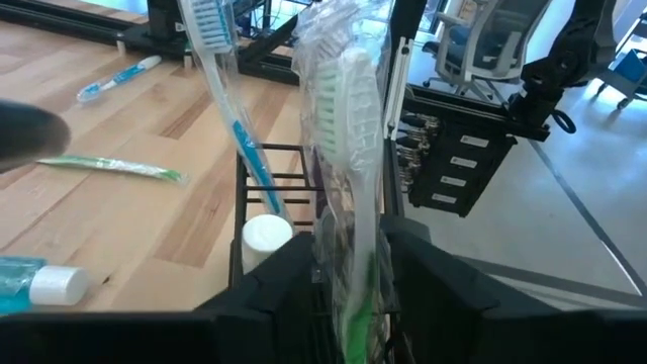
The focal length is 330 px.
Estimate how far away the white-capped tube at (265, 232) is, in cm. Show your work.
Actual span ~ 2.3 cm
Edge pixels: (242, 252), (282, 218)
Span in the image = sqrt((282 - 242)**2 + (252 - 218)**2) = 52 px
Distance from the camera = focal length * actual span / span in the image = 330 * 2.3 / 52 = 14.6 cm
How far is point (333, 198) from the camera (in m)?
0.101
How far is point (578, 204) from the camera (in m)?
2.061
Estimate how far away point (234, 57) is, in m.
0.158
